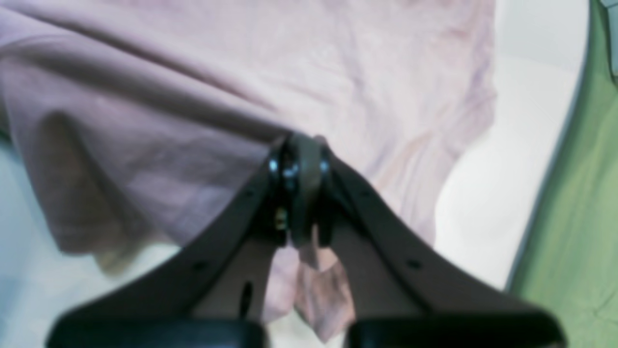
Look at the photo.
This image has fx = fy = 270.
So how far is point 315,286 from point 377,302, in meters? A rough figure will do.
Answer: Approx. 0.12m.
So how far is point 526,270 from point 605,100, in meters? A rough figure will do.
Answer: Approx. 0.19m.
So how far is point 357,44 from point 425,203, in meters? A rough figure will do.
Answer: Approx. 0.13m.
